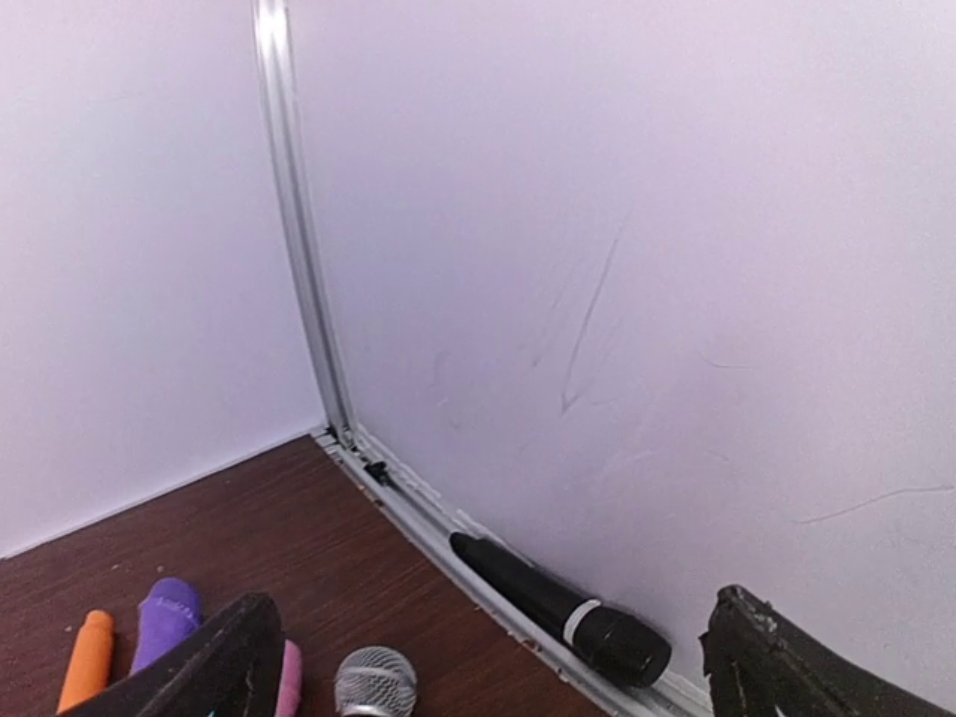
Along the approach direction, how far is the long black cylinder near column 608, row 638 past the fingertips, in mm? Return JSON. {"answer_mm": 136}
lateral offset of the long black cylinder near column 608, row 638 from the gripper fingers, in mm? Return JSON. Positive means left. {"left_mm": -81}
